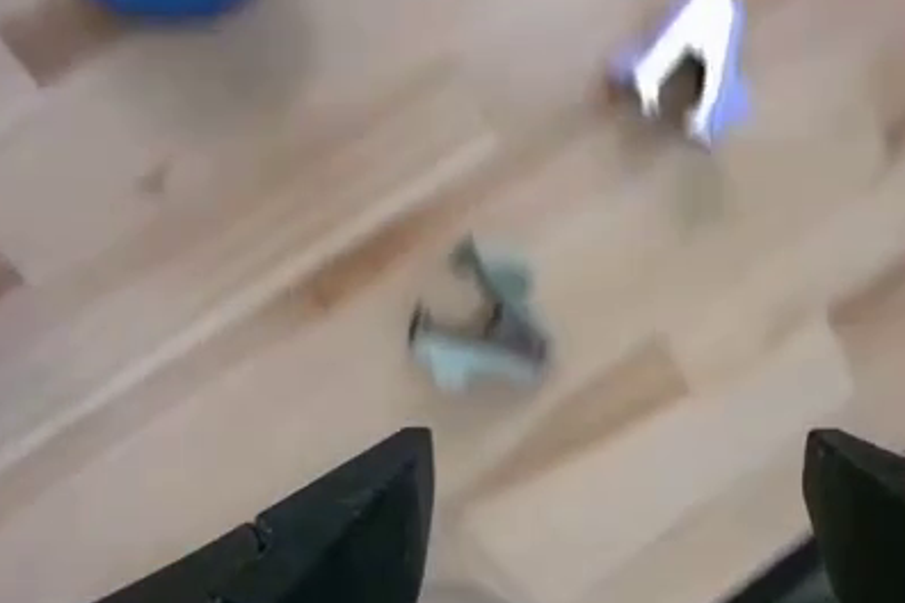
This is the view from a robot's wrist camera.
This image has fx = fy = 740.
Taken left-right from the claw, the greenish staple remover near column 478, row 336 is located 0.037 m to the left.
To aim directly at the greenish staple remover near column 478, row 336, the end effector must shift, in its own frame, down.
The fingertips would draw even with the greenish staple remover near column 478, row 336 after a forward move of 0.154 m.
